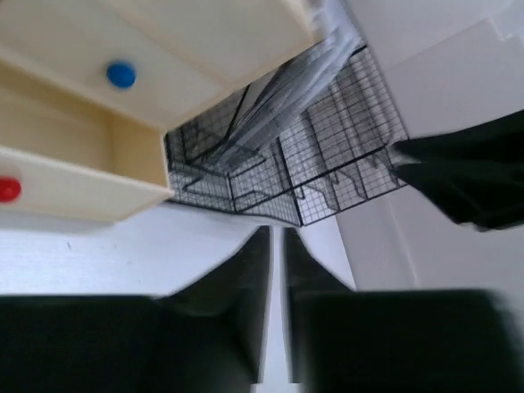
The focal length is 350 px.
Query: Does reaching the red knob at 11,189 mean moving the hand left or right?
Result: Left.
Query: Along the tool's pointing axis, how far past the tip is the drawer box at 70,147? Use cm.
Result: 15.5 centimeters.
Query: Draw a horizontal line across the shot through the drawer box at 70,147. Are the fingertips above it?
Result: No.
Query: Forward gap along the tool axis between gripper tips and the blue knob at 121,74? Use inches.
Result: 5.3 inches.
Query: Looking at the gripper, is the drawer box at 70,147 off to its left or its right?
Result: Left.
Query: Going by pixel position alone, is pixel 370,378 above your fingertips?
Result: No.
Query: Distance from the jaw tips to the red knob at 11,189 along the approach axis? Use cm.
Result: 6.3 centimeters.
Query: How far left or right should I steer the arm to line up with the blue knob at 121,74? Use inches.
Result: Left by 4.3 inches.
